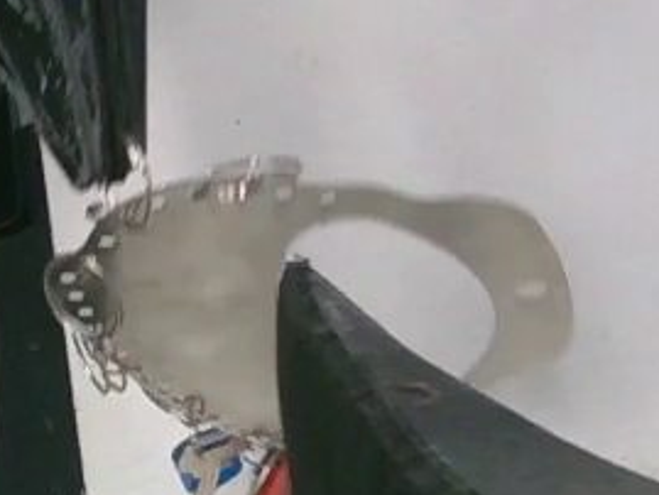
Prompt: Give an estimate of the distance between the spot at pixel column 581, row 395 and the spot at pixel column 638, row 204. Measure in inches. A rough figure will do. Say it as you would aloud.
Response: three inches

Prompt: Estimate the camera's range to the spot at pixel column 47, row 358. Measure in inches. A rough figure will do. Say it as you would aloud.
Response: eighteen inches

Prompt: Relative to the spot at pixel column 84, row 79, how far back does the spot at pixel column 170, row 101 sit? Measure in inches. A rough figure will do. Say it as you would aloud.
Response: thirteen inches

